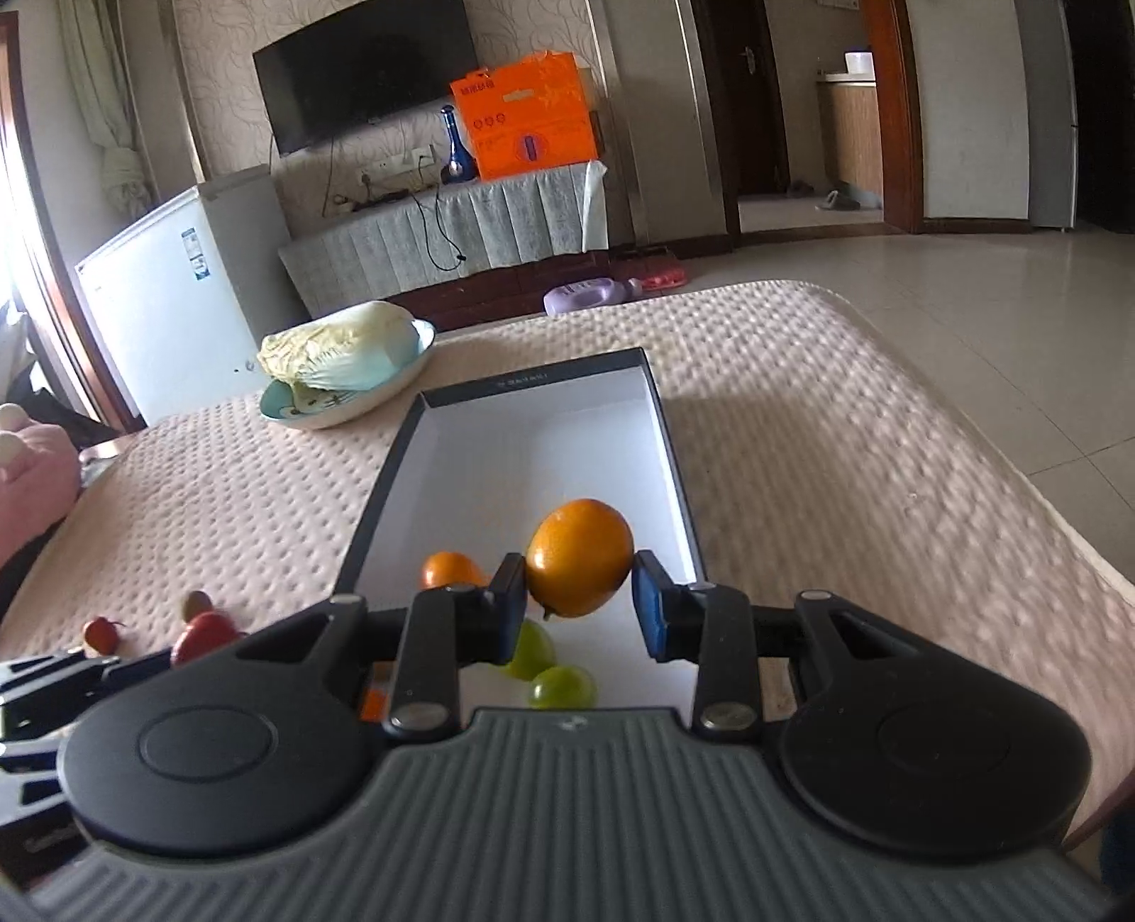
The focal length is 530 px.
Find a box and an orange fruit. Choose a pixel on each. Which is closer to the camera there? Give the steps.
Box: pixel (526, 116), depth ≈ 145.6 cm
Orange fruit: pixel (581, 549), depth ≈ 13.3 cm
Comparison: 13.3 < 145.6
Closer: orange fruit
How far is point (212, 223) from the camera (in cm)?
140.5
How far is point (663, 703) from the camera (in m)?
0.197
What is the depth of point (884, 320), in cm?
147.9
